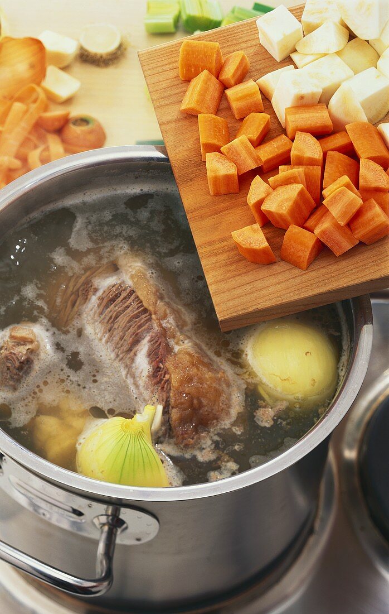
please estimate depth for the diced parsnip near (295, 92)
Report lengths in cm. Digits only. 49.6
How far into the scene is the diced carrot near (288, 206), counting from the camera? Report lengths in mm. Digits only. 472
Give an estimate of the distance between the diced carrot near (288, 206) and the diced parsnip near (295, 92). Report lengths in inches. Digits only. 2.7
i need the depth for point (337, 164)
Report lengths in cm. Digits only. 48.8
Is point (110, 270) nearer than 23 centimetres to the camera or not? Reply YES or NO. NO
